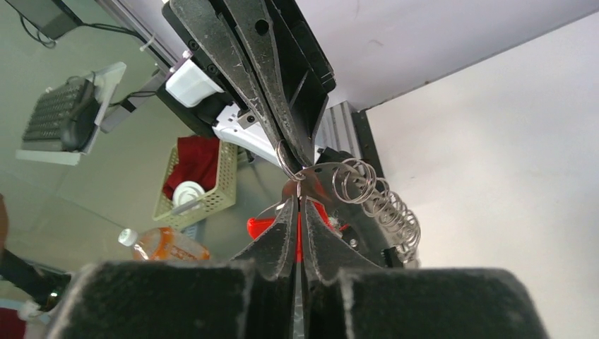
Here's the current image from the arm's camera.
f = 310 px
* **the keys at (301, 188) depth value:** 0.150 meters.
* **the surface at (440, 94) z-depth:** 0.661 meters.
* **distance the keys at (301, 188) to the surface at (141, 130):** 1.073 meters.
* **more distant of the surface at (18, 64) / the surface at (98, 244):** The surface at (98, 244).
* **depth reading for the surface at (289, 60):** 0.189 meters.
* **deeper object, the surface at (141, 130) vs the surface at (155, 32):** The surface at (141, 130).
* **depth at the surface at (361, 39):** 0.672 meters.
